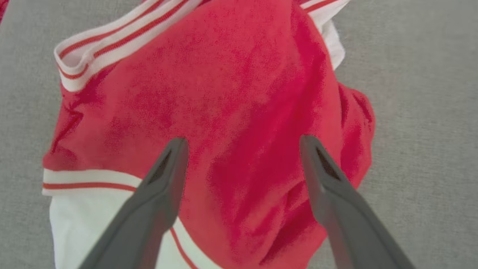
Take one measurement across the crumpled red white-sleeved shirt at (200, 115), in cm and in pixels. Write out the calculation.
Real span ≈ 21.7 cm
Endpoints: (59, 115), (375, 116)
Span in the image = √((375 - 59)² + (116 - 115)²) = 316 px
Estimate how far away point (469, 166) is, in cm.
21.5
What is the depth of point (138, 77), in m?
0.158
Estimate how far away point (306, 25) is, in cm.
16.3
